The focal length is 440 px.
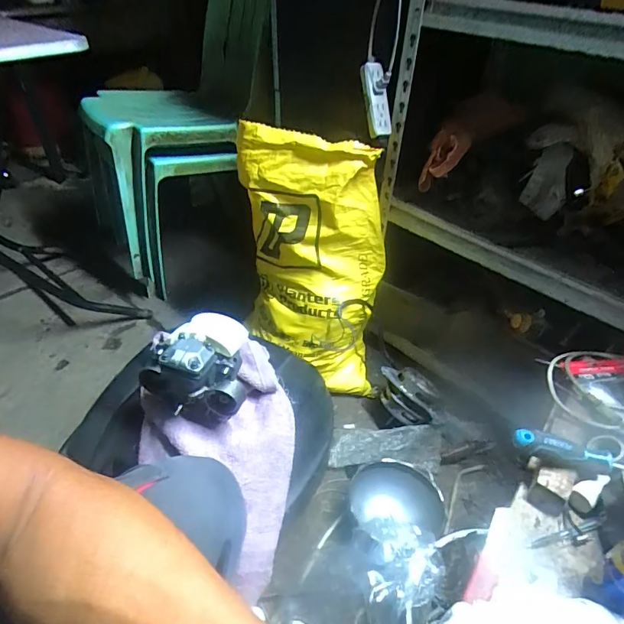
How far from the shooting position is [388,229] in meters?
1.015

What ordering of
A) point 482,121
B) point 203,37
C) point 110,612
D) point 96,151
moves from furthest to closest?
point 203,37 → point 96,151 → point 482,121 → point 110,612

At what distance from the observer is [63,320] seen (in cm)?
129.2

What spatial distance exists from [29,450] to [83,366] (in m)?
0.898

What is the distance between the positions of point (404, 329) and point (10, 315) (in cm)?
112.0

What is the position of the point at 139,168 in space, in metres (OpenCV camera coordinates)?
(-0.472, -0.392, 1.200)

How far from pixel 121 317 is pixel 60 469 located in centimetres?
104.4

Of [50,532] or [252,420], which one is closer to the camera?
[50,532]

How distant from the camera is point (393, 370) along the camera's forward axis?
3.337 ft

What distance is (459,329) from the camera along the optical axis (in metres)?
1.012

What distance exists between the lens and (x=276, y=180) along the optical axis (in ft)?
2.957

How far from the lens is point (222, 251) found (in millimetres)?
1621

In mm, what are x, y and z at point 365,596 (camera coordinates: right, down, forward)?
(87, 465, 717)

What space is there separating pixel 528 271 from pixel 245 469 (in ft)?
2.069

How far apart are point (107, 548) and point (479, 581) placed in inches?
14.97

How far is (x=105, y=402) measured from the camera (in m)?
0.653

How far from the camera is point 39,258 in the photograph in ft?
4.711

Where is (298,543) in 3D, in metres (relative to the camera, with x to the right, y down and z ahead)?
(-0.025, 0.439, 0.834)

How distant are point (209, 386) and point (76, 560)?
0.301 m

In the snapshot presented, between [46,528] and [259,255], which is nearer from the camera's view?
[46,528]

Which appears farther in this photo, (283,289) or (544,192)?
(283,289)

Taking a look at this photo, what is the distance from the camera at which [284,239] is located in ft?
3.044

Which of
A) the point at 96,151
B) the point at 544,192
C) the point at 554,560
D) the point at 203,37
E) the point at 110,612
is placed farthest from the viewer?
the point at 203,37
